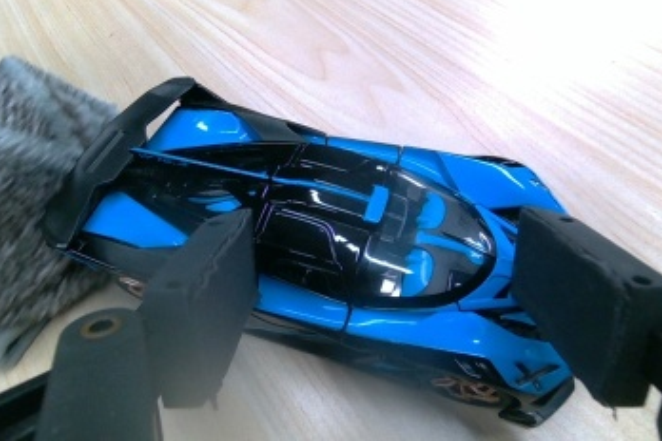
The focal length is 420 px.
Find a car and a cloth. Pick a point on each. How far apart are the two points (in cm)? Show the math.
Car: at (345, 223), depth: about 10.2 cm
Cloth: at (2, 175), depth: about 11.0 cm
Gap across the image: about 9.2 cm
Depth gap = 11.0 - 10.2 = 0.8 cm
Total distance = sqrt(gap across the image^2 + depth gap^2) = sqrt(9.2^2 + 0.8^2) = 9.2 cm
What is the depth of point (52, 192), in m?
0.12
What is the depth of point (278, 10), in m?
0.23
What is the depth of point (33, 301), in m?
0.12
